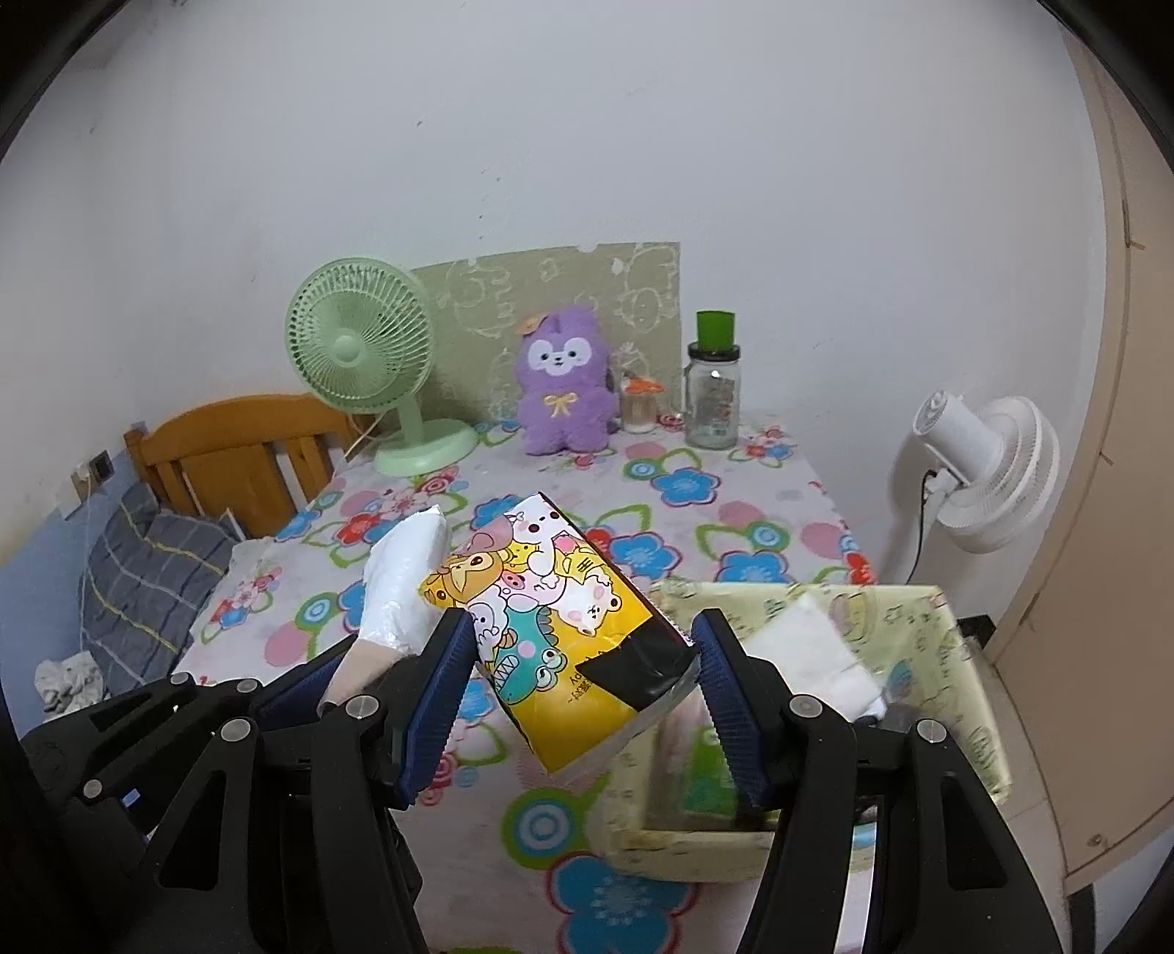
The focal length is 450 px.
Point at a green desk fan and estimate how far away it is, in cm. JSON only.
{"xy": [366, 351], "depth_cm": 48.1}
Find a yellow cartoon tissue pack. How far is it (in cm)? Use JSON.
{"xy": [565, 624], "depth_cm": 10.8}
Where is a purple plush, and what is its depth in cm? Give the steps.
Location: (561, 381)
Edge pixels: (520, 383), (608, 378)
Apparent size = √((608 - 520)² + (383 - 378)²) = 88 px
Physical size ≈ 12.6 cm
Depth = focal length × physical size / apparent size = 450 × 12.6 / 88 = 64.4 cm
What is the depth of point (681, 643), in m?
0.10
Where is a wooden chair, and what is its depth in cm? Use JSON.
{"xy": [234, 454], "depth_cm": 80.8}
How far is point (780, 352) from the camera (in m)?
0.65
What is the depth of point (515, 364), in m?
0.65
